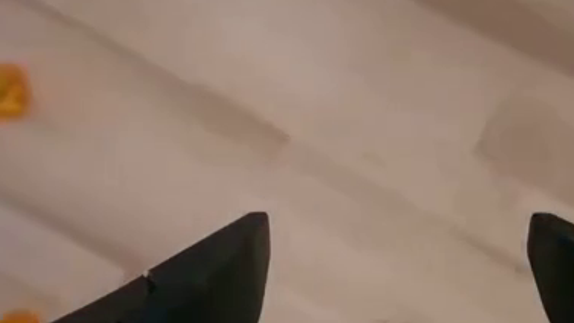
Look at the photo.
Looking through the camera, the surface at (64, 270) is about 374 millimeters away.
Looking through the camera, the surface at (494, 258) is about 305 millimeters away.
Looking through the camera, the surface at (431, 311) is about 321 millimeters away.
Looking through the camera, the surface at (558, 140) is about 283 millimeters away.
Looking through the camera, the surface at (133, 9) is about 327 millimeters away.
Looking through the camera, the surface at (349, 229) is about 323 millimeters away.
